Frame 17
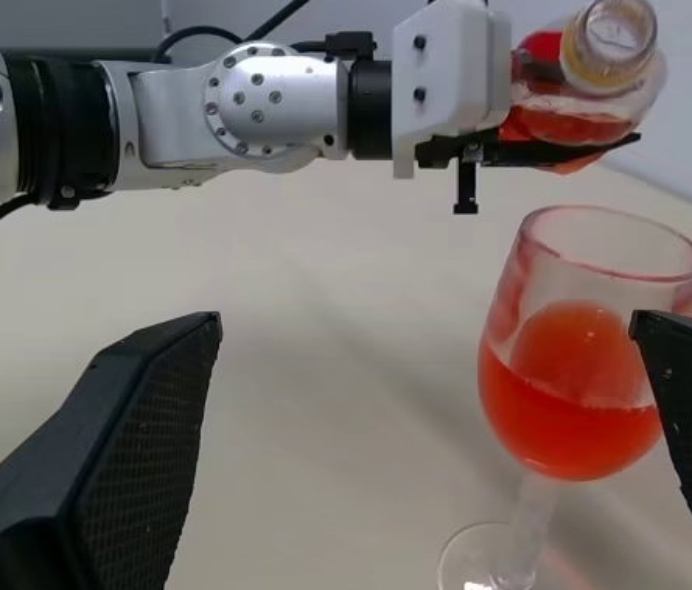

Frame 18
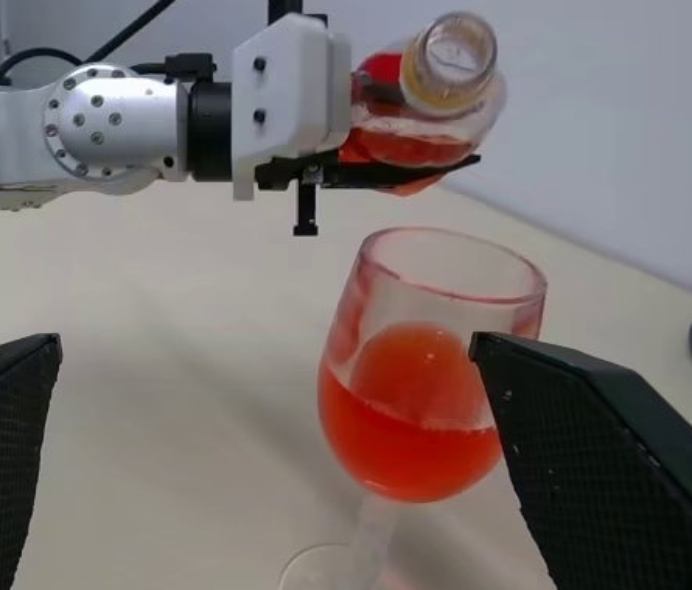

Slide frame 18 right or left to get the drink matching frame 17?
right
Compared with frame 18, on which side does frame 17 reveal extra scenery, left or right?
left
